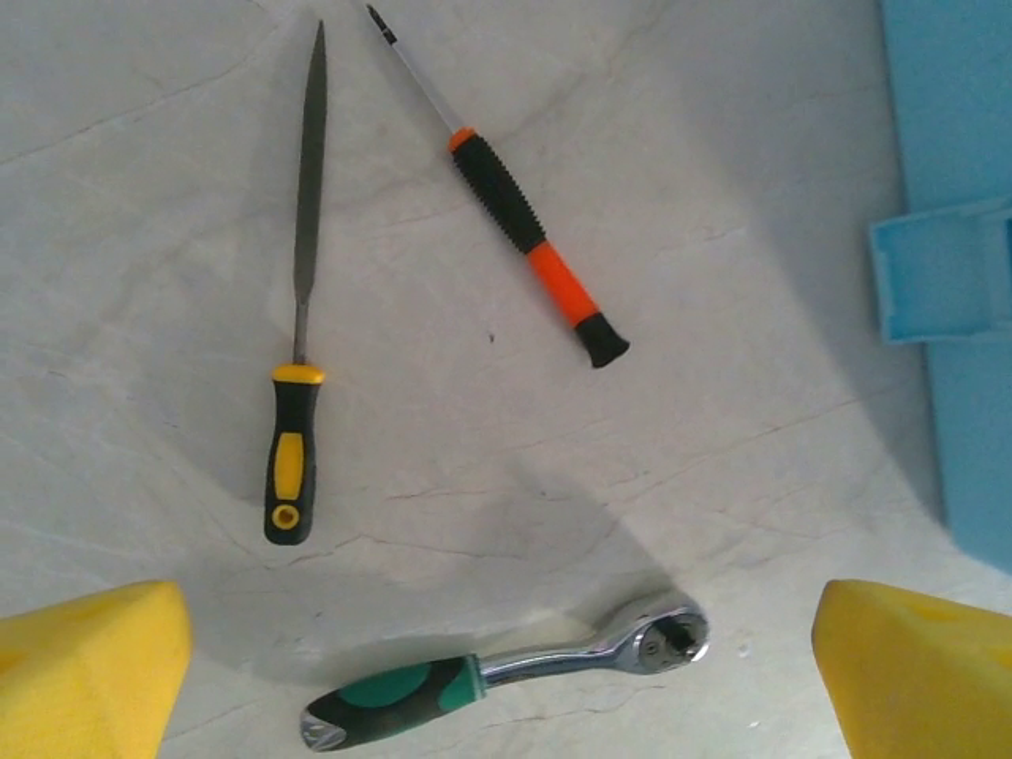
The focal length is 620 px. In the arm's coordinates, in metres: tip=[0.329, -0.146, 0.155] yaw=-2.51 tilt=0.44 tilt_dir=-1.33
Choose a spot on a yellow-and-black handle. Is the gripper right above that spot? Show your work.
Yellow-and-black handle: at (296, 380)
Spot straight below the gripper: (433, 459)
Offset right in the picture ≈ -0.045 m
Offset up in the picture ≈ 0.030 m
Picture right, in the arm's axes = (cos(yaw), sin(yaw)) = (cos(-2.51), sin(-2.51)) = (-0.807, -0.590)
Picture up, in the arm's axes = (-sin(yaw), cos(yaw)) = (0.590, -0.807)
Move = offset right × picture right + offset up × picture up = -0.045 × (-0.807, -0.590) + 0.030 × (0.590, -0.807) = (0.054, 0.002) m
Goal = tip + move = (0.329, -0.146) + (0.054, 0.002) = (0.383, -0.144) m
Distance to move = √(0.054² + 0.002²) = 0.054 m
Lined up (within 0.02 m)? 0.054 ≥ 0.02, so no
